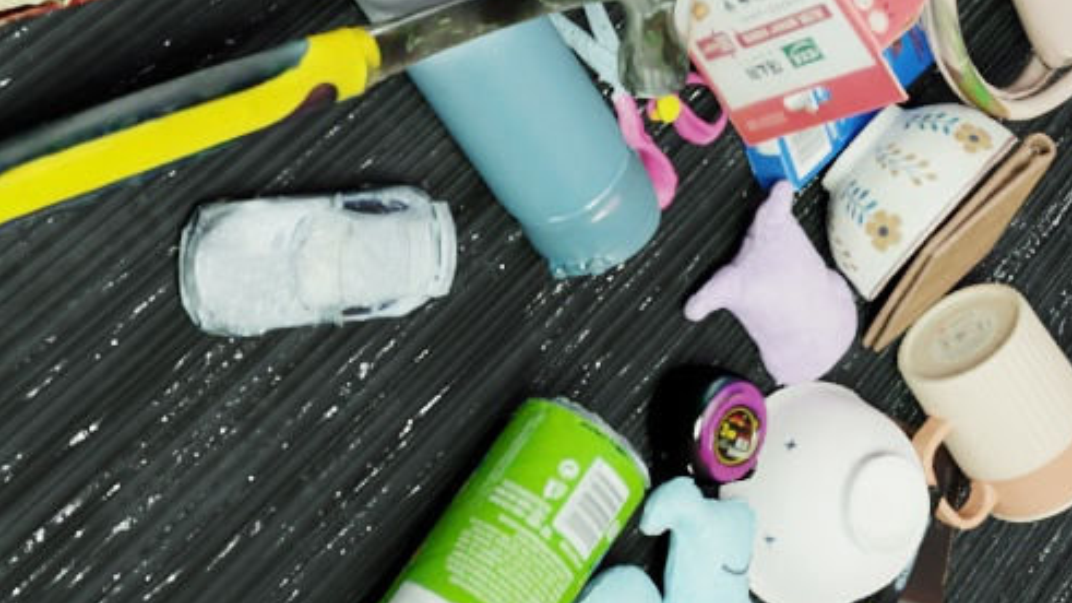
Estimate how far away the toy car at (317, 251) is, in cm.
80.2
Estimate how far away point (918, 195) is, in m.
1.003
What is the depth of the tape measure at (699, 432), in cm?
96.7
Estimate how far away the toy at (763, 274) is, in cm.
100.6
